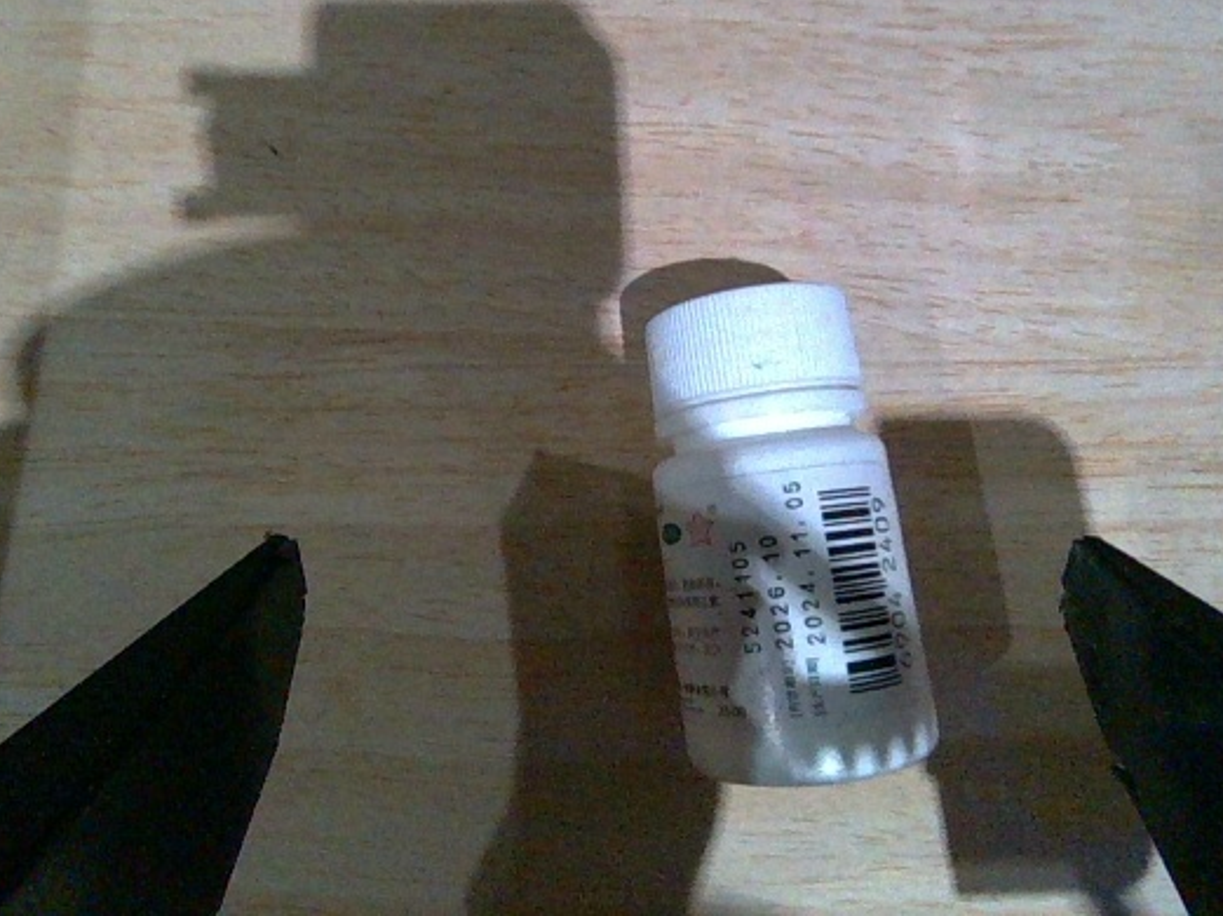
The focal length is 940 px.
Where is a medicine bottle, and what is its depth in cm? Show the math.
Pixel: (789, 590)
Edges: (731, 291), (822, 783)
Apparent size = sqrt((822 - 731)**2 + (783 - 291)**2) = 500 px
True size ~ 5.6 cm
Depth = focal length * true size / apparent size = 940 * 5.6 / 500 = 10.5 cm
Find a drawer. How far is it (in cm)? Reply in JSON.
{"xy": [318, 144], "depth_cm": 14.3}
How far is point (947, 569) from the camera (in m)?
0.13
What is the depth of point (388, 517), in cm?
13.1
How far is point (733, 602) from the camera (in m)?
0.11
